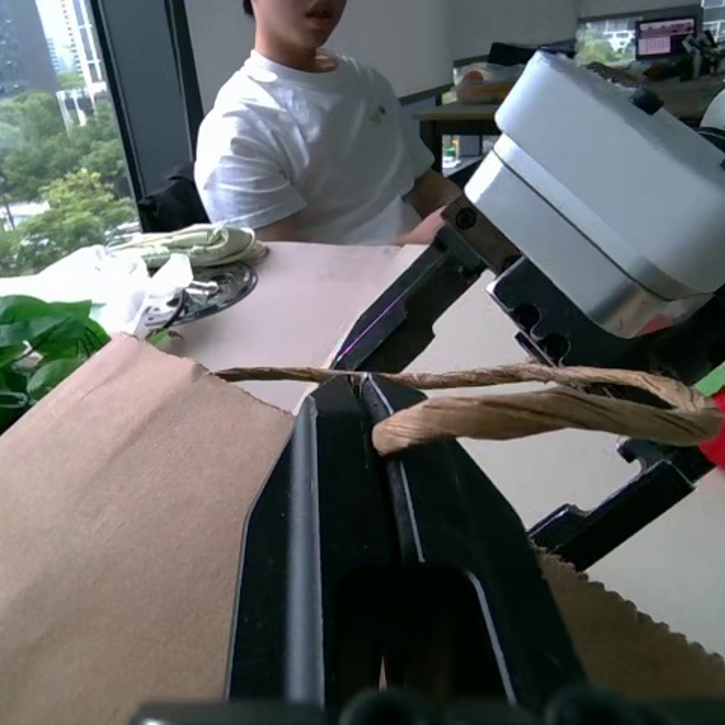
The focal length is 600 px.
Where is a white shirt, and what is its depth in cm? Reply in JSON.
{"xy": [322, 150], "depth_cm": 91.0}
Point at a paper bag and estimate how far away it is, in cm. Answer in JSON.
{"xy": [58, 589], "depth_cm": 11.8}
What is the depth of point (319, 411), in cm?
7.8
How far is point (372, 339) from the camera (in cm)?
16.3
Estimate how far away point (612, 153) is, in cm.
9.6
